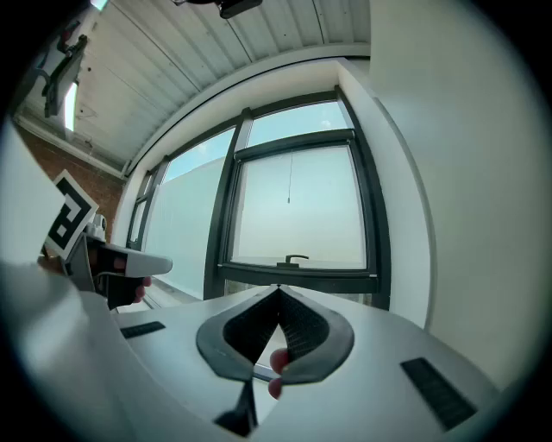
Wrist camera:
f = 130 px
**Less than 100cm from the camera: is that where the spot at 165,166 is?**
no

**Tell me how far it is between the spot at 182,185 and the spot at 389,207. I need it in centimeters. Digits only.**
177.7

**So how far away from us is the spot at 258,244 in this picture in centimeters? Digits only.**
75.3

**Not the pixel distance, the real one: how far is the spot at 165,166 from the spot at 258,244 in centimeters? Digits only.**
222.1

**How far is the spot at 270,110 from where the picture was taken in centimeters? Digits only.**
109.9

**Guess how far the spot at 373,186 is from the lens. I need it in centimeters. Digits only.**
52.3

**I need the actual distance from the spot at 268,227 to the spot at 270,110, not the on-screen one. I need it in centimeters. Digits only.**
122.9

**what depth is the spot at 182,185 at
I need it in centimeters. Digits only.**
124.9

